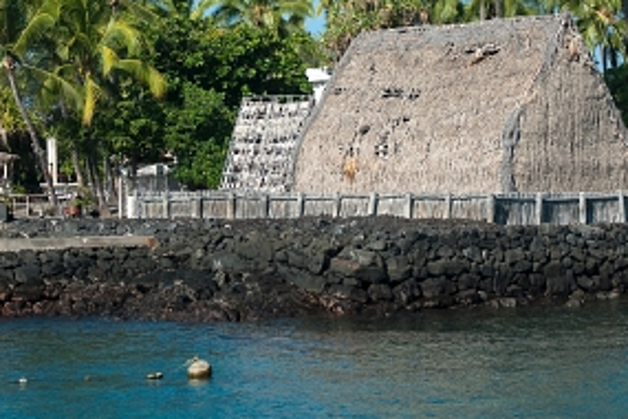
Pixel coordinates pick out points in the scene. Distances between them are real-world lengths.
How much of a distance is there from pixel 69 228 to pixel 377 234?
6.83 metres

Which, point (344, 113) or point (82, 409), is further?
point (344, 113)

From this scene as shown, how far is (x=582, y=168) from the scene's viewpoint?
1278 inches

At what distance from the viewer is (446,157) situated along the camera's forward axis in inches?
1259

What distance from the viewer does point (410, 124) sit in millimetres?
33161

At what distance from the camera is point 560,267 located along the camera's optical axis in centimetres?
2682

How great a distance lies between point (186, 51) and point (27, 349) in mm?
26704

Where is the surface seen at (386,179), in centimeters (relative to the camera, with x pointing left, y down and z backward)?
(-162, -66, -3307)

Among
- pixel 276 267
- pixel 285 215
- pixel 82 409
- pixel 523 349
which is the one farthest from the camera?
pixel 285 215

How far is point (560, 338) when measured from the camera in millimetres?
22172

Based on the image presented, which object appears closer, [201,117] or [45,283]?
[45,283]

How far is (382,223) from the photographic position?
2717cm

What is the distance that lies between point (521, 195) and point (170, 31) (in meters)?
21.2

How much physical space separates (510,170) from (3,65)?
18.6 m

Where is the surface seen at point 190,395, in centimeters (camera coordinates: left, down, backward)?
(145, 219, -1776)

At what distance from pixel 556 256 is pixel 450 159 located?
560cm

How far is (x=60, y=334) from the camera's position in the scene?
22.8 meters

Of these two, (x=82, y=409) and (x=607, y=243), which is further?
(x=607, y=243)

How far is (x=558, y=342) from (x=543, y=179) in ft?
33.1

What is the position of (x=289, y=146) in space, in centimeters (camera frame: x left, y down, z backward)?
(60, -156, -3685)

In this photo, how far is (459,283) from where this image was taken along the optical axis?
83.7ft

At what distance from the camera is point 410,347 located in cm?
2126

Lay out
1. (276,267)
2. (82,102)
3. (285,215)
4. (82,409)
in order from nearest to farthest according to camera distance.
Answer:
(82,409) < (276,267) < (285,215) < (82,102)
